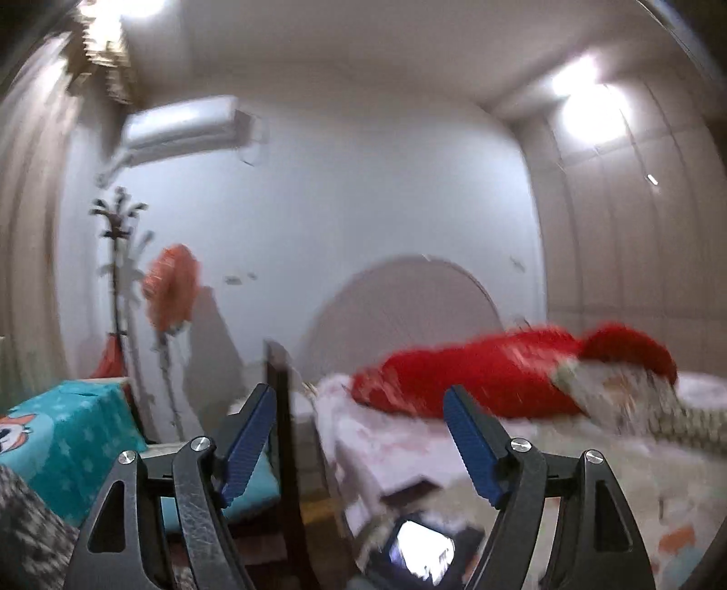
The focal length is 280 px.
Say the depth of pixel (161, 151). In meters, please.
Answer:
~1.274m.
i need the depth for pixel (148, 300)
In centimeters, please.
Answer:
~98.9cm.
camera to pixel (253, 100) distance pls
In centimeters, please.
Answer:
~145.4cm.
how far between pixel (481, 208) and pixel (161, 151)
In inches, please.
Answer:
~96.9in.
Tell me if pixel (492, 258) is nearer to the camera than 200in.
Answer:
Yes.
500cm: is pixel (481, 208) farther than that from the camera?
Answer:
No.
